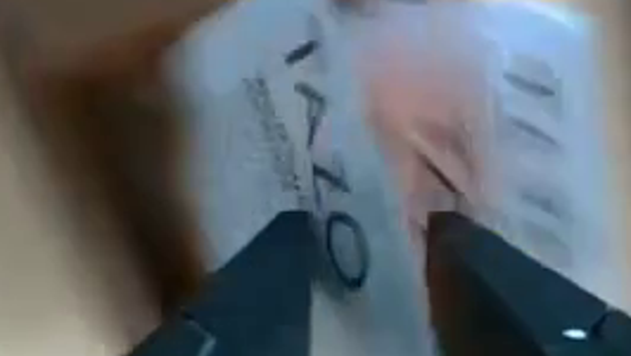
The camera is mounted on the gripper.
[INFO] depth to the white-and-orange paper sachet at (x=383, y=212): 10 cm
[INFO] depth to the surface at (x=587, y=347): 7 cm
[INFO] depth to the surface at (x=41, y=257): 18 cm
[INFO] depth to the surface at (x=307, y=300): 9 cm
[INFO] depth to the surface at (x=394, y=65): 10 cm
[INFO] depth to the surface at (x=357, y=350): 11 cm
